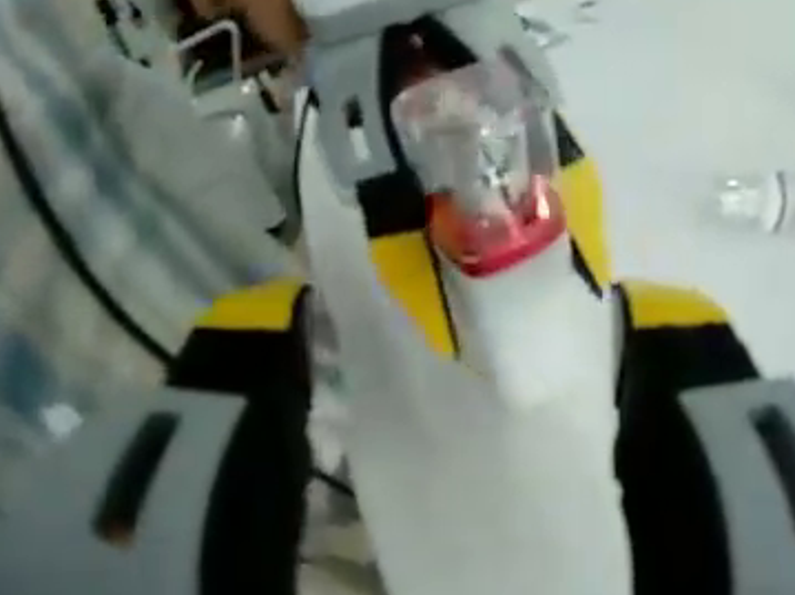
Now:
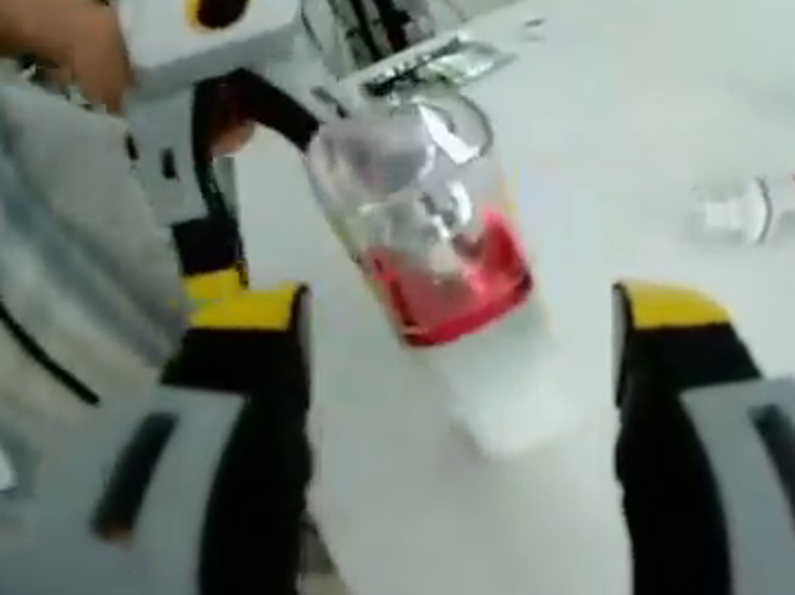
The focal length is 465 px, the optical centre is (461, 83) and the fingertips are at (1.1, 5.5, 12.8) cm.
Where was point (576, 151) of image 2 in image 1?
[615, 131]
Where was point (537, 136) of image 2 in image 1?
[580, 114]
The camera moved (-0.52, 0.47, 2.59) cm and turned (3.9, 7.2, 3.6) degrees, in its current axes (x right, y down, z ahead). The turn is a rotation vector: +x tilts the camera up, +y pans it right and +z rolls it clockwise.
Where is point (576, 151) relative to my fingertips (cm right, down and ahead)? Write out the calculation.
Same point in image 1: (615, 131)
Lens distortion: too large to triangulate
Estimated depth ≈ 33.1 cm
Right of the camera ≈ 8.5 cm
Down from the camera ≈ 5.0 cm
Offset = (right, down, depth) - fingertips = (8.5, 5.0, 33.1) - (1.1, 5.5, 12.8) = (7.4, -0.5, 20.3) cm
Between the fingers? no
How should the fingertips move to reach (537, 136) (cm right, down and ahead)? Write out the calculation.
Same point in image 1: (580, 114)
Lens distortion: too large to triangulate
Estimated depth ≈ 36.1 cm
Right of the camera = (x - centre x) · depth / focal length = (537 - 461) · 36.1 / 465 = 5.9 cm
Down from the camera = (y - centre y) · depth / focal length = (136 - 83) · 36.1 / 465 = 4.1 cm
Offset = (right, down, depth) - fingertips = (5.9, 4.1, 36.1) - (1.1, 5.5, 12.8) = (4.8, -1.4, 23.3) cm
Between the fingers? no
